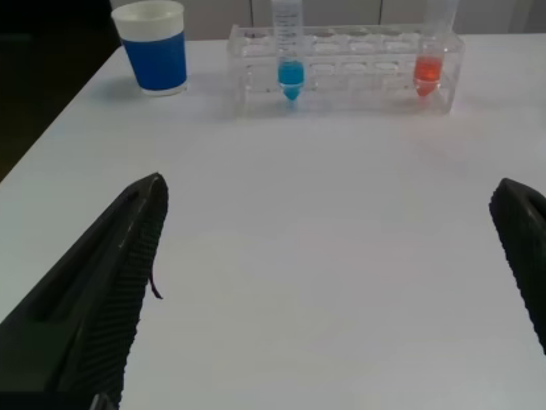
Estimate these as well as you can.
the cup at pixel (154,34) width (centimeters): 6
the cup at pixel (154,34) major axis length (centimeters): 11
viewer distance to the cup at pixel (154,34) (centimeters): 46
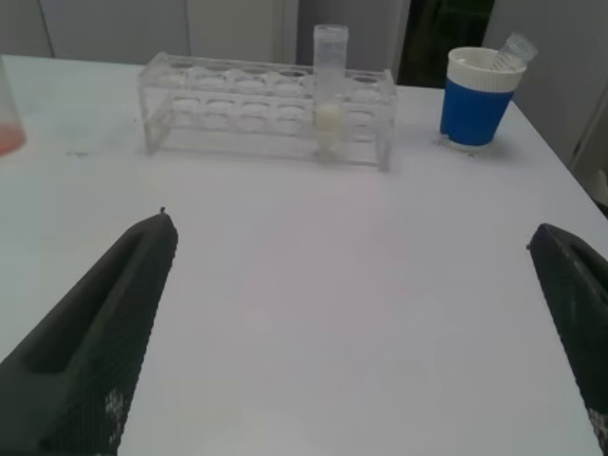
viewer distance to the test tube at pixel (516,53) (centimeters): 47
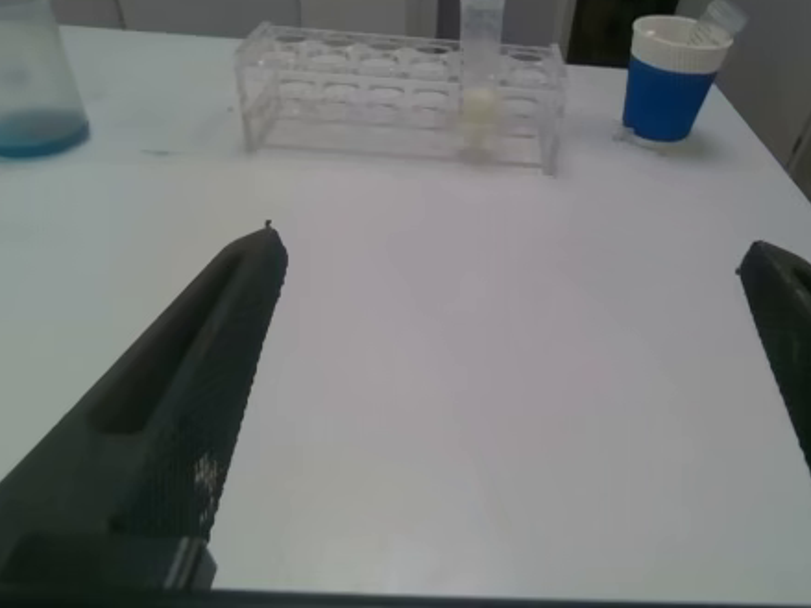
viewer distance to the cup at pixel (675,65) (centimeters): 46
